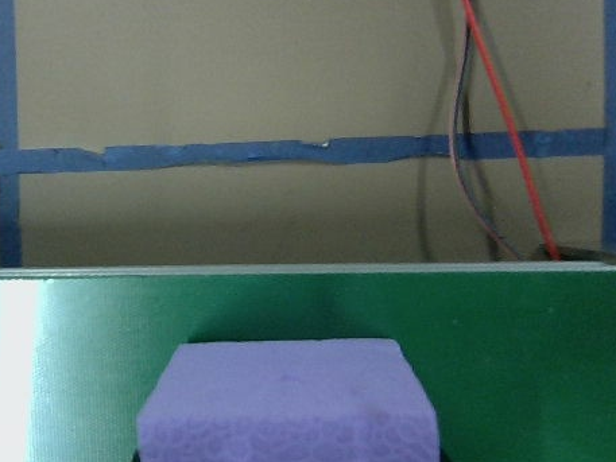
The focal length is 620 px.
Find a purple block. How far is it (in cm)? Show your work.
Location: (287, 461)
Opposite edges: (139, 457), (440, 457)
Size in the image = 440 - 139 = 301 px
Physical size ~ 6.2 cm
Distance from the camera = focal length * physical size / size in the image = 620 * 6.2 / 301 = 12.8 cm
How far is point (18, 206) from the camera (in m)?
0.261
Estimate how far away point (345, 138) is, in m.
0.244
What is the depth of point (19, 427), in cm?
18.8
